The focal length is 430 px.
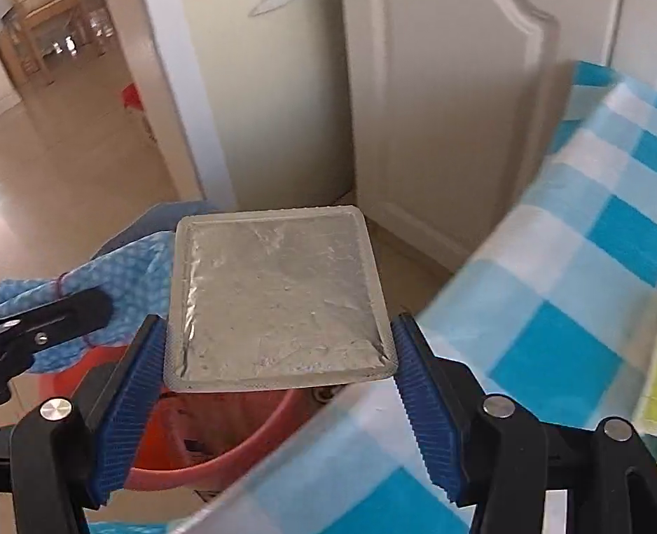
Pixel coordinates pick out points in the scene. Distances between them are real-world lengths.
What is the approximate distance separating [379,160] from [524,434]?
73.8cm

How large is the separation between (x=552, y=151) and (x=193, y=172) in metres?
0.541

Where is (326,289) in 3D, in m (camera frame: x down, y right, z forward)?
(0.007, 0.000, 0.128)

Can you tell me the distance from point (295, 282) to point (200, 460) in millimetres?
381

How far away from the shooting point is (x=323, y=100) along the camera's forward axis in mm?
794

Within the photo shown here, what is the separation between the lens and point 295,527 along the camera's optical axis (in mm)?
154

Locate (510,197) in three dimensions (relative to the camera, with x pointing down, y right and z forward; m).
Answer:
(-0.096, 0.271, 0.593)

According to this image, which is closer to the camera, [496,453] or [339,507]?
[496,453]

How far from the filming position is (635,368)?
179 millimetres

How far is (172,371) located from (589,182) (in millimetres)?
280

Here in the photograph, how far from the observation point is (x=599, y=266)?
0.217m

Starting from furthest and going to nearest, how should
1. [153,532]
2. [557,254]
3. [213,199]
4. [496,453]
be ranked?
1. [213,199]
2. [557,254]
3. [153,532]
4. [496,453]

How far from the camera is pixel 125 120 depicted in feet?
4.997

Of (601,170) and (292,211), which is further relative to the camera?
(601,170)

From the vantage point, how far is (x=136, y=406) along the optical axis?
89 mm

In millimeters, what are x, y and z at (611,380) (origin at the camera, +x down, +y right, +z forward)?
(61, 142, 178)

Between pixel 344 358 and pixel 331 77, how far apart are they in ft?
2.492

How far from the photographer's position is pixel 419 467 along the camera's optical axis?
167 mm

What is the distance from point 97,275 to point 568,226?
0.262 m

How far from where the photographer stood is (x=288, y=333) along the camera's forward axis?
0.119 meters

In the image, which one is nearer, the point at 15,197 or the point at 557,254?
the point at 557,254

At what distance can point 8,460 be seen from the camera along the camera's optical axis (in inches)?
2.42

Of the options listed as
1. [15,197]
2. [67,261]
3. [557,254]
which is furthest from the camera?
[15,197]
